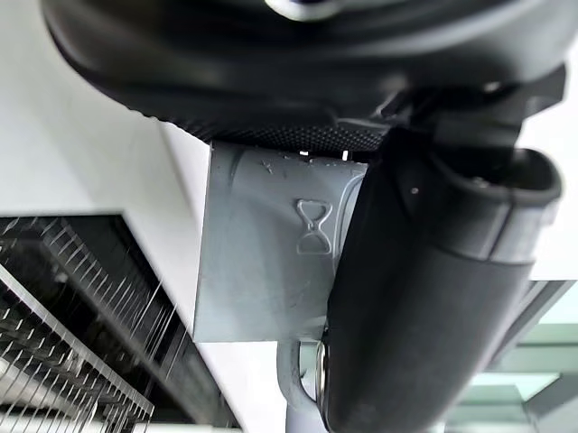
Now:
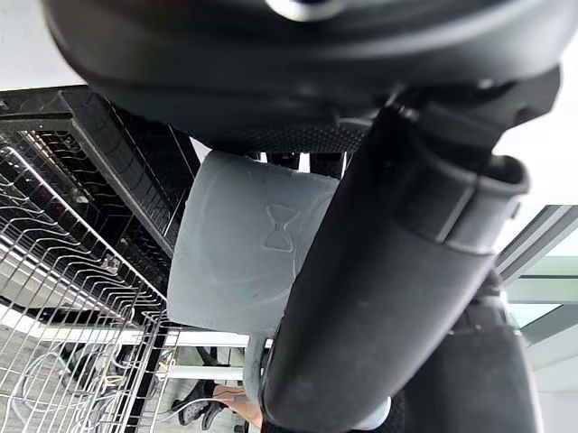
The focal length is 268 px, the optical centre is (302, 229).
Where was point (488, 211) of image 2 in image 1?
moved
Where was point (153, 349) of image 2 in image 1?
out of view
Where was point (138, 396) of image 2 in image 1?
out of view
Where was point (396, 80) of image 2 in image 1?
on the gripper
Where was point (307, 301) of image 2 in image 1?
on the gripper
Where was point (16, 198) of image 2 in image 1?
out of view
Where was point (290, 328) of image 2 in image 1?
on the gripper
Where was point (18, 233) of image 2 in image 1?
out of view
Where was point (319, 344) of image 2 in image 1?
on the gripper
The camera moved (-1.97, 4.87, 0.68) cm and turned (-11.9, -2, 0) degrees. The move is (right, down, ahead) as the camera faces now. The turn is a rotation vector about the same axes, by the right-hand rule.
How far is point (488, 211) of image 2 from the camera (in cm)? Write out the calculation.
Match in image 1: it moved, so can't triangulate
Depth by eye ≈ 3.9 cm
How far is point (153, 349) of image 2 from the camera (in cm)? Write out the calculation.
Match in image 1: out of view, so can't triangulate
Depth by eye ≈ 59.5 cm
